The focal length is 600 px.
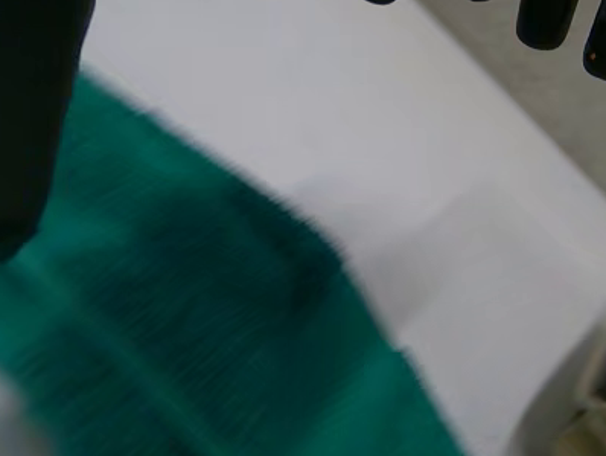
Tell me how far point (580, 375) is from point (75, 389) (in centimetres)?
30.1

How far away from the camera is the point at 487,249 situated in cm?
40.0

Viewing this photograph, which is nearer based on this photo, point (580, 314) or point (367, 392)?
point (367, 392)

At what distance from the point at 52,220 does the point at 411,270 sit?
191mm

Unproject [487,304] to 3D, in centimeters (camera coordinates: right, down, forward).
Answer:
(11.3, 4.7, 36.0)

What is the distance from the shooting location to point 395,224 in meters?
0.360

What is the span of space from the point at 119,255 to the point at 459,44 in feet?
1.689

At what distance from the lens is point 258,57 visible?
1.287 ft

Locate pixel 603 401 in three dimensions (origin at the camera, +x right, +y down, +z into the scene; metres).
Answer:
(0.121, 0.070, 0.231)

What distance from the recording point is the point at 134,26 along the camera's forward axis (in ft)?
1.125

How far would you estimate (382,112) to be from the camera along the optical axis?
0.439 m

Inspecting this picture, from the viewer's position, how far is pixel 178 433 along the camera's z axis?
209mm

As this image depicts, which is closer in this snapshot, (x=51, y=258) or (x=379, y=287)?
(x=51, y=258)

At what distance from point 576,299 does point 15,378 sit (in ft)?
1.207

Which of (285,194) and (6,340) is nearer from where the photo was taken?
(6,340)

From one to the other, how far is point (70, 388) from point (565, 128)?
55.8 centimetres

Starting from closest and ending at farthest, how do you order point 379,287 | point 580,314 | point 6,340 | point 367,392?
point 6,340
point 367,392
point 379,287
point 580,314

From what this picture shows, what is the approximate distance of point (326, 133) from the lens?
1.251ft

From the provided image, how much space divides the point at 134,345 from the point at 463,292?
208mm

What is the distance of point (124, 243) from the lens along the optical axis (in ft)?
0.788

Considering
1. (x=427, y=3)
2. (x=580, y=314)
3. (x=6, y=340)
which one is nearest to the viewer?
(x=6, y=340)

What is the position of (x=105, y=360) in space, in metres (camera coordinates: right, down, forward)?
(-0.067, 0.045, 0.212)

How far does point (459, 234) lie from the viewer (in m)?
0.393
